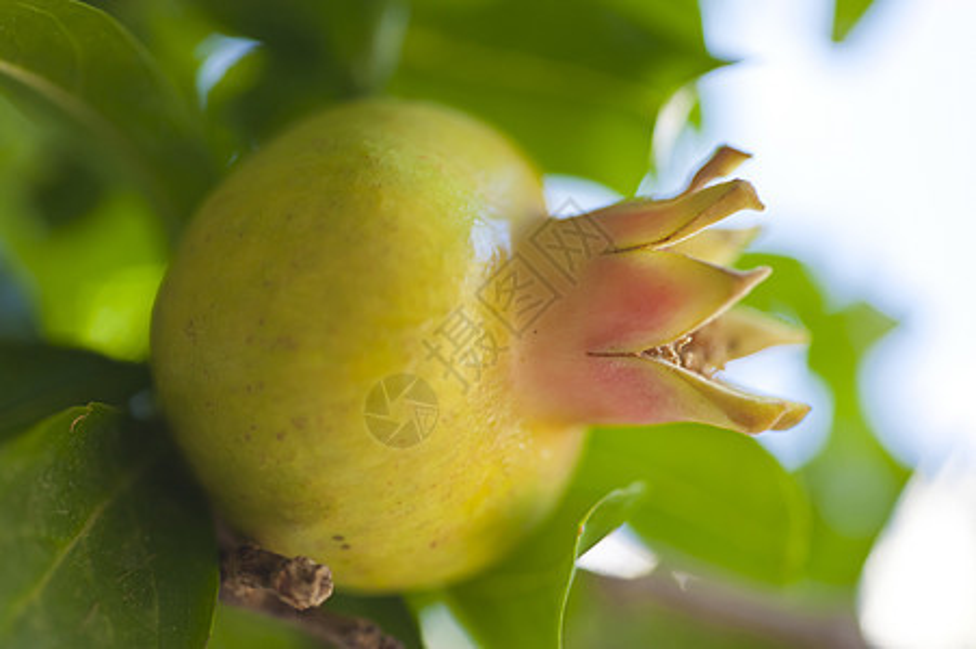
The picture puts the unripe green pomegranate at a depth of 7.8 inches.
From the viewpoint of this photo, the twig near (275, 576) is 8.1 inches away.
Checking the spot at pixel (583, 7) against the spot at pixel (265, 375), the farther from the camera turns out to be the spot at pixel (583, 7).
Of the spot at pixel (563, 165) and the spot at pixel (351, 146), the camera is closer to the spot at pixel (351, 146).
